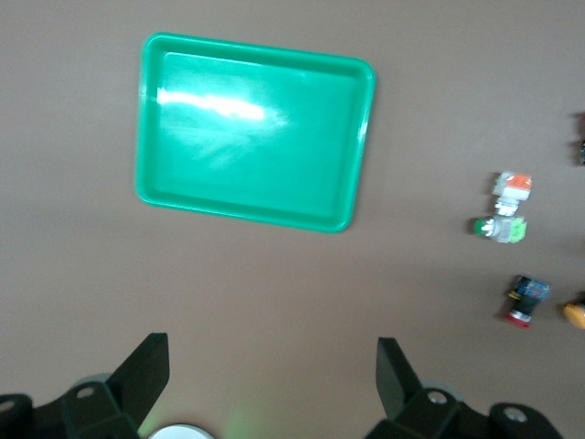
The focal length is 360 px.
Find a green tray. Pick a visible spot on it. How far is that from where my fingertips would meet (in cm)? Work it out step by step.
Where the fingertips would meet: at (273, 357), depth ≈ 16.4 cm
Green tray: at (250, 132), depth ≈ 54.3 cm
Ahead = object depth − fingertip depth = 54.3 − 16.4 = 37.9 cm
Right of the fingertips ≈ -5.8 cm
Down from the fingertips ≈ -20.2 cm
Distance = √(ahead² + right² + down²) = √(37.9² + (-5.8)² + (-20.2)²) = 43.3 cm
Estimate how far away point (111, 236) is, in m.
0.59
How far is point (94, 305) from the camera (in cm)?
61.9
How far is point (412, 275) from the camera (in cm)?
57.7
